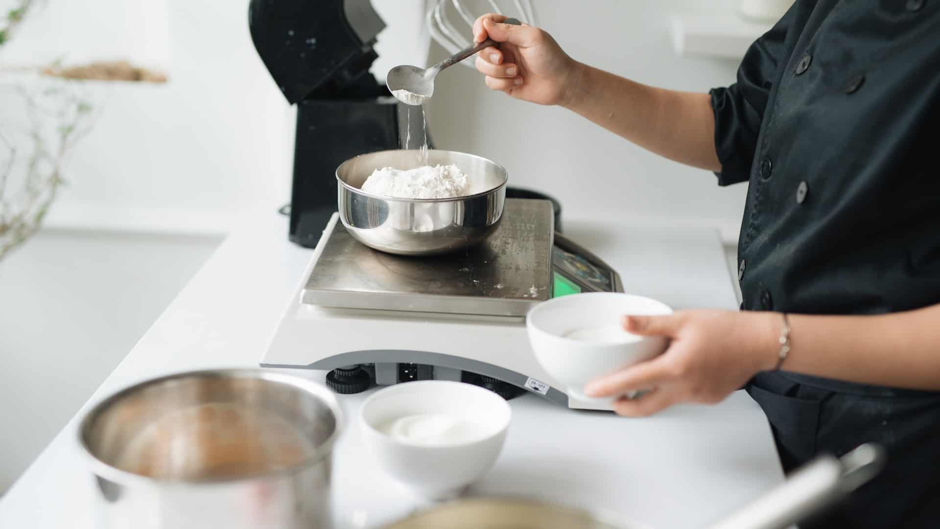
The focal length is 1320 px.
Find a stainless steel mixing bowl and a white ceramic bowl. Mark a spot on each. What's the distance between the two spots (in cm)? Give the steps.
Stainless steel mixing bowl: at (421, 212), depth ≈ 117.7 cm
White ceramic bowl: at (435, 457), depth ≈ 99.5 cm
Gap in the image plane ≈ 19.3 cm
Depth gap = 117.7 − 99.5 = 18.2 cm
Straight-line distance = √(gap in the image plane² + depth gap²) = √(19.3² + 18.2²) = 26.5 cm
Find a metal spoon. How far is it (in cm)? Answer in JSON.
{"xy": [423, 78], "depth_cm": 132.7}
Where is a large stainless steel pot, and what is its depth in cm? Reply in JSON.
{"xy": [214, 452], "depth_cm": 97.8}
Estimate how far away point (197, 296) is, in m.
1.42
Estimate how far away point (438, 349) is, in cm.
116.5
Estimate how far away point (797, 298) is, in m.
1.13
